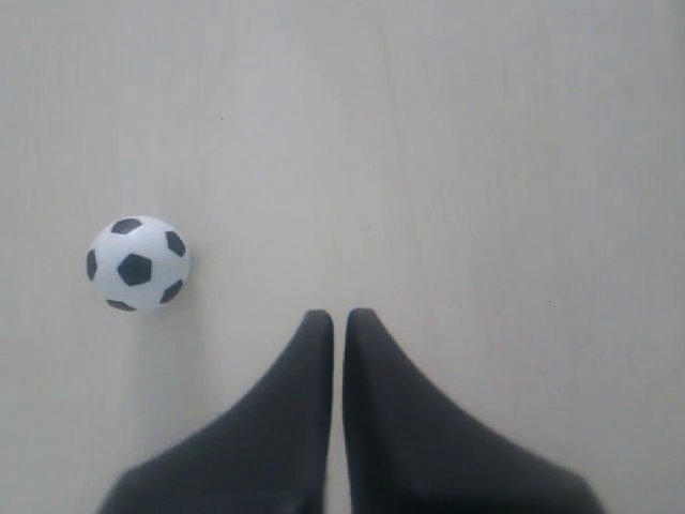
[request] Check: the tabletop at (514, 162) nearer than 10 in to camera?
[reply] Yes.
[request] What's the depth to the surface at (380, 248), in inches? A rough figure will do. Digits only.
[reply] 7
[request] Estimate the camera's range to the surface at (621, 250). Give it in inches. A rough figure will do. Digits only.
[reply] 6
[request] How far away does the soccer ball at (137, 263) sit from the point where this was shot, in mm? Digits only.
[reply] 180
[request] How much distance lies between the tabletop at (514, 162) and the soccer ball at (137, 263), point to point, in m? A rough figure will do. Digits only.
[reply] 0.13
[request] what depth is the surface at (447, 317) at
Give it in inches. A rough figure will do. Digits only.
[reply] 7
